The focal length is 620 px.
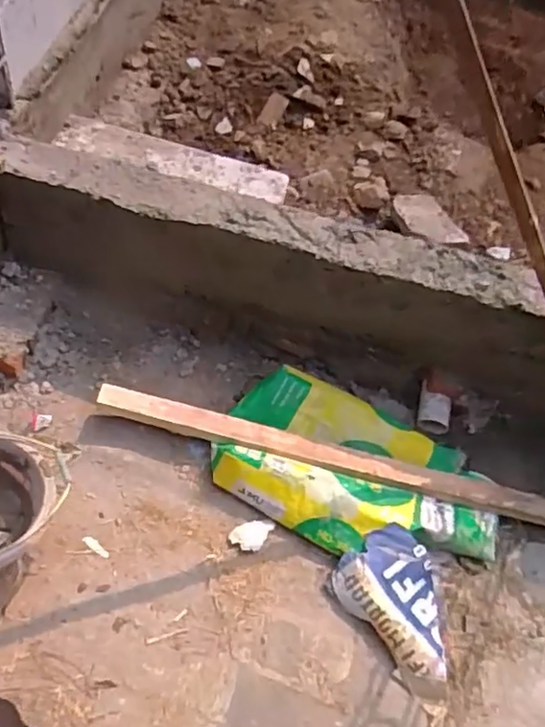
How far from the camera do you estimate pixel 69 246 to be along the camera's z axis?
53.18 inches

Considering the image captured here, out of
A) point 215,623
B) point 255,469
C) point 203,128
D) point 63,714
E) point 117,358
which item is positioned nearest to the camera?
point 63,714

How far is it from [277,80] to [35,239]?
1026mm

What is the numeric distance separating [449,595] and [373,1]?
2.215 m

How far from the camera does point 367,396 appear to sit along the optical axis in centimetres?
161.4

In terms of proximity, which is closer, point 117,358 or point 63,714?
point 63,714

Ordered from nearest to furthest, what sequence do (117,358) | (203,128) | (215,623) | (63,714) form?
(63,714), (215,623), (117,358), (203,128)

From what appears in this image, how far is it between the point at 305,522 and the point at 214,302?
55.6cm

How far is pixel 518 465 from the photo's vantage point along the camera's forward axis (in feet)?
5.642

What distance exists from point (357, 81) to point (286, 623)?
1.726 meters

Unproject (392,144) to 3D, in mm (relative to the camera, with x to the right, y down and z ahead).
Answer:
(377, -703, 1995)

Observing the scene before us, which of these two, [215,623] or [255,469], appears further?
[255,469]

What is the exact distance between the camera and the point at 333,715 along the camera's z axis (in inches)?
46.08

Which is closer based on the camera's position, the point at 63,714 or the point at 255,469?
the point at 63,714

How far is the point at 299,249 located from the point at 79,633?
2.893 feet

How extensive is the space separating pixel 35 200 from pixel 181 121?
74.0 centimetres

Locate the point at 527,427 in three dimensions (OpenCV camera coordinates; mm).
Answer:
(644, 161, 1644)

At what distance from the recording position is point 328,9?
7.464 ft

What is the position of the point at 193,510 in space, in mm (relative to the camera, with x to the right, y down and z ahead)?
(-178, 321, 1344)

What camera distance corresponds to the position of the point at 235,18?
2.019 m

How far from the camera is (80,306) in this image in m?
1.476

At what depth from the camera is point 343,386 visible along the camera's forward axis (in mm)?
1611

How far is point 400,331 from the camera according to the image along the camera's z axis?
147.3cm
